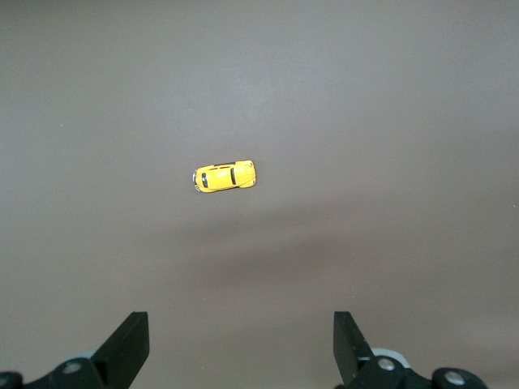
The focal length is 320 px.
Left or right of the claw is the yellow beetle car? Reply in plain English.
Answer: That's left.
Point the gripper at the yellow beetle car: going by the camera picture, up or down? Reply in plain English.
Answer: Go up.
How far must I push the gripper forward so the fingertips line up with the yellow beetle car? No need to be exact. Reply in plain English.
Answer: 39 centimetres ahead.
